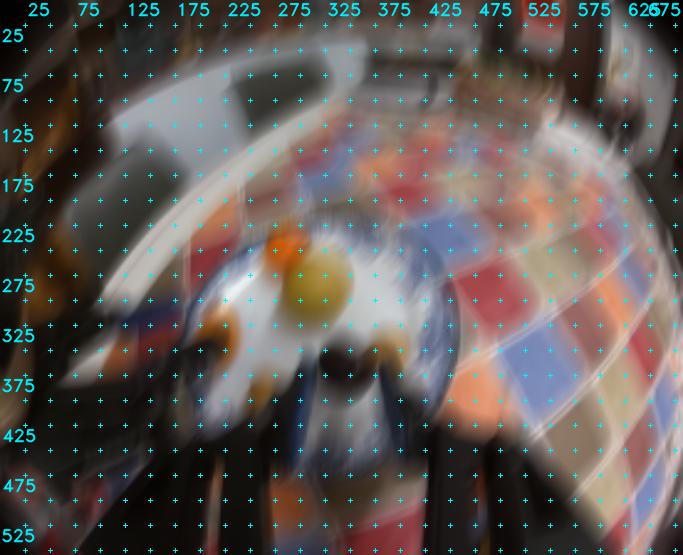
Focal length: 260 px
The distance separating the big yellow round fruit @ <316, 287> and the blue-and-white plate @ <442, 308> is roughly 9.0 centimeters.
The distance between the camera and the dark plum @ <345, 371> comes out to 11.4 centimeters.
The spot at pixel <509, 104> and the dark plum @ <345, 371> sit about 60.3 centimeters from each other.
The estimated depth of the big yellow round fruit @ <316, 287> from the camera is 16.9 centimeters.
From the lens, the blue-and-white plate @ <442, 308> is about 18.0 centimeters away.
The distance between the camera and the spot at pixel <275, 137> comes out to 42.2 centimeters.
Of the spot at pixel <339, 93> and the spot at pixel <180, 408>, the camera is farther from the spot at pixel <339, 93>.
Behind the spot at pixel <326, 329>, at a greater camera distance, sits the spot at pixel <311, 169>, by 13.5 centimeters.
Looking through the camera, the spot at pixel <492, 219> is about 24.3 centimeters away.
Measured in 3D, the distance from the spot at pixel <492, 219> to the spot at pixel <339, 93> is 60.9 centimeters.
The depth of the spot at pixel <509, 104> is 36.2 centimeters.
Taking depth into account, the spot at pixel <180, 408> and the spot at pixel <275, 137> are 46.3 centimeters apart.
